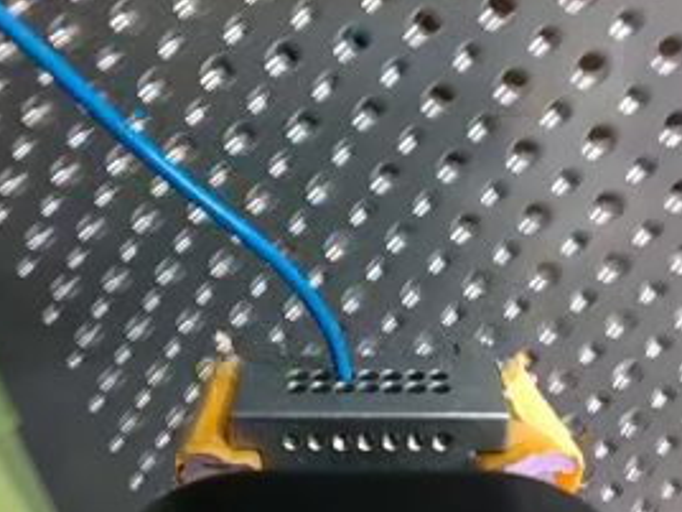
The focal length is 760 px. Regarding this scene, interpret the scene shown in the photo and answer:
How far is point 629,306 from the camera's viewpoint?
233mm

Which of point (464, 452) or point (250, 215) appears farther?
point (250, 215)

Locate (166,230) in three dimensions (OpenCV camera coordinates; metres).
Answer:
(-0.057, -0.008, 0.250)

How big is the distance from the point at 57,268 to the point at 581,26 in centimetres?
18.4

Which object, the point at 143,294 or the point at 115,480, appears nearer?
the point at 143,294

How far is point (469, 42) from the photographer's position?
0.205 meters

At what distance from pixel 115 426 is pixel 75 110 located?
4.97 inches

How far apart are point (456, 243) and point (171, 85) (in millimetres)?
96

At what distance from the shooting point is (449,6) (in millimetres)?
202

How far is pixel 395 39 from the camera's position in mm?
208

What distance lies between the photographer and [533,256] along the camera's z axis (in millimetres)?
231

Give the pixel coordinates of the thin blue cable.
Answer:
[141,151]

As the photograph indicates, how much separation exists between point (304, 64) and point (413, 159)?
0.134 feet

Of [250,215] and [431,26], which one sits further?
[250,215]

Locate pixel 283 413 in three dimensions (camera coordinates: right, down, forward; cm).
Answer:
(-0.8, 2.3, 11.3)

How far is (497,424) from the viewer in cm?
11.1

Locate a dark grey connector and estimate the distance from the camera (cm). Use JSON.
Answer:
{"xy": [370, 411], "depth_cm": 11.3}

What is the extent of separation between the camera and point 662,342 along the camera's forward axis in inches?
9.45

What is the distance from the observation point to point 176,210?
246mm
